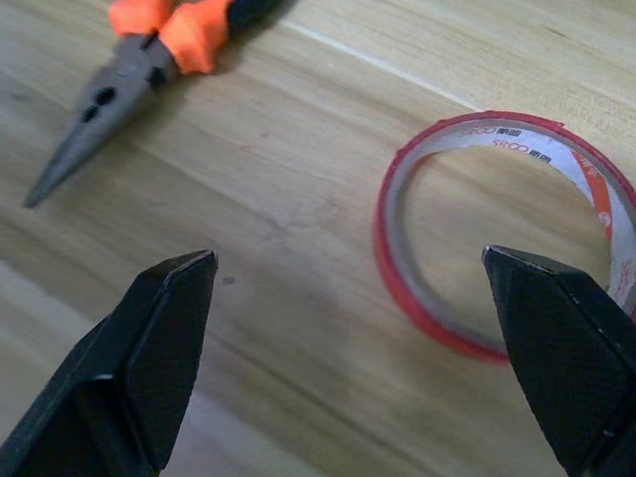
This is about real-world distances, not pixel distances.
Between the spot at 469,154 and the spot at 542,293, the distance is 8 cm.
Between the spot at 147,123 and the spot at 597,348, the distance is 15 cm.
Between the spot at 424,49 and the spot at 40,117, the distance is 15 cm.
